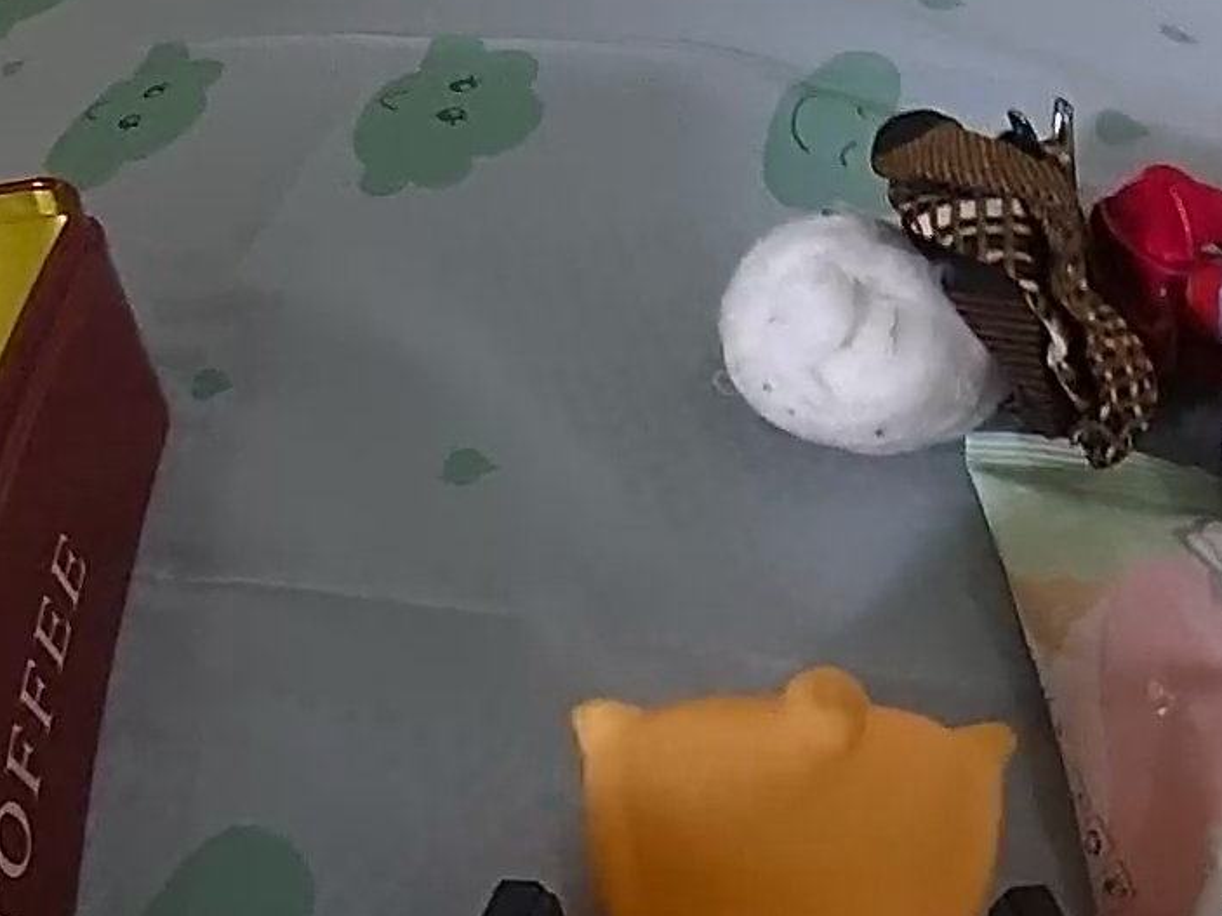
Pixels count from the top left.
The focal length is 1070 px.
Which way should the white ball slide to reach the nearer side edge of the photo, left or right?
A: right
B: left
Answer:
A
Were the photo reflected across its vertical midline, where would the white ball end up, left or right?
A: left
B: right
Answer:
A
